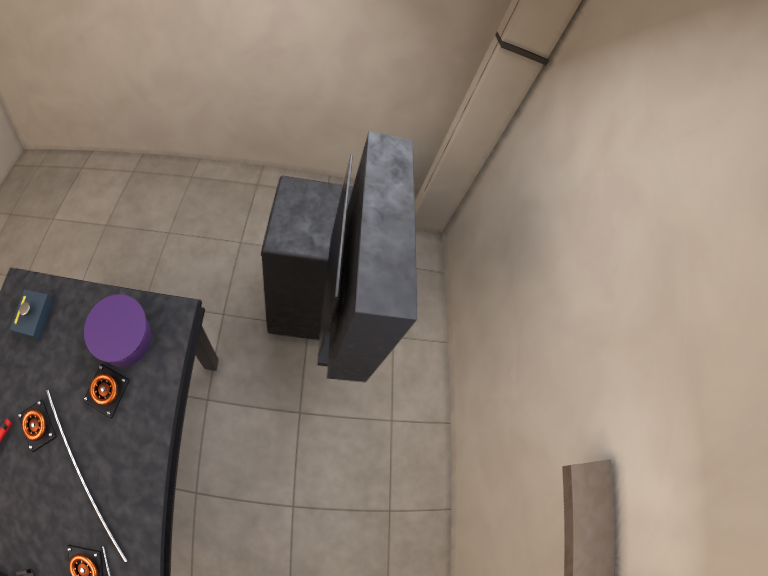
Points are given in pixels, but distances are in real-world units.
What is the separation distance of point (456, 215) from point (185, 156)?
6.675 feet

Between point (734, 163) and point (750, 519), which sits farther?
point (734, 163)

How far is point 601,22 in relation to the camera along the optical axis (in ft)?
3.530

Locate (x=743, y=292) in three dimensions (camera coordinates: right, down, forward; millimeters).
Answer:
(799, 10, 590)

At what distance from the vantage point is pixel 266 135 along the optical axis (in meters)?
2.388

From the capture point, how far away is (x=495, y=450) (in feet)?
5.125

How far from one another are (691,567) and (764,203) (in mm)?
850

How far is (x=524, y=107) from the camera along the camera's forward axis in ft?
5.538

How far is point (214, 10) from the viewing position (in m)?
1.554

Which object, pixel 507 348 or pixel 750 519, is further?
pixel 507 348

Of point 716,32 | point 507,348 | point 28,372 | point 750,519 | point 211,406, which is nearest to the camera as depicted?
point 750,519

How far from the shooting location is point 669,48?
77.5 cm

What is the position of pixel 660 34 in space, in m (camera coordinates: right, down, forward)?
(0.870, -0.797, 0.799)

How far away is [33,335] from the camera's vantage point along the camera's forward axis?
1017mm

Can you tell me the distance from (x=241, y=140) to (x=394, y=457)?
7.391 feet

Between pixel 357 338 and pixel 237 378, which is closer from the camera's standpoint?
pixel 357 338

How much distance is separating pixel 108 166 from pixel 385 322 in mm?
2809

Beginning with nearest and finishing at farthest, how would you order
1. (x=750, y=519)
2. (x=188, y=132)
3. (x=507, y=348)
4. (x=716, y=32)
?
(x=750, y=519) → (x=716, y=32) → (x=507, y=348) → (x=188, y=132)

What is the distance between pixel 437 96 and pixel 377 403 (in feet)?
5.992

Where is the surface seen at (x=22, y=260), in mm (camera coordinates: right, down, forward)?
(-2476, -188, 1803)

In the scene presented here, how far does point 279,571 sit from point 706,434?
6.128 ft

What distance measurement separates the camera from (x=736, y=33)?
52.6cm

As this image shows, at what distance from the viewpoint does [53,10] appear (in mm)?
1263
